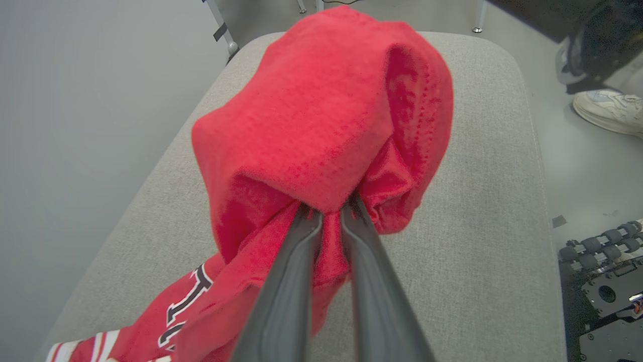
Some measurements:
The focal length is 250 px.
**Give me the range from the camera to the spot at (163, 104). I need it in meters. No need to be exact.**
It's about 0.54 meters away.

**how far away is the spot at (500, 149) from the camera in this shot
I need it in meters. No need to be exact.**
0.31 meters.

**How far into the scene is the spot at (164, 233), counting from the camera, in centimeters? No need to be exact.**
Looks like 30 centimeters.

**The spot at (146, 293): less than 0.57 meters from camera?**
Yes

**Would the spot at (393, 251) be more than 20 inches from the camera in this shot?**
No

